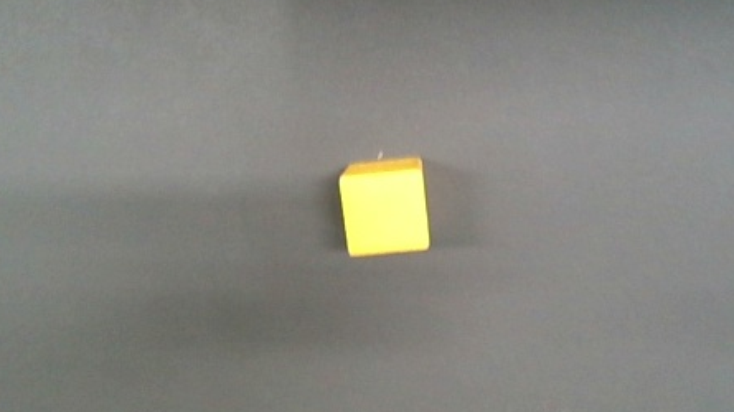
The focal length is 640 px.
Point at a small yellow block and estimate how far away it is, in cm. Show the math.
Pixel: (383, 193)
Endpoints: (344, 211), (424, 203)
Apparent size = √((424 - 344)² + (211 - 203)²) = 80 px
Physical size ≈ 4.9 cm
Distance = focal length × physical size / apparent size = 640 × 4.9 / 80 = 39.2 cm
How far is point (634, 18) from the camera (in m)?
0.40
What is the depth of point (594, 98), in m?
0.41
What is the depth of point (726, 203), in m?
0.43
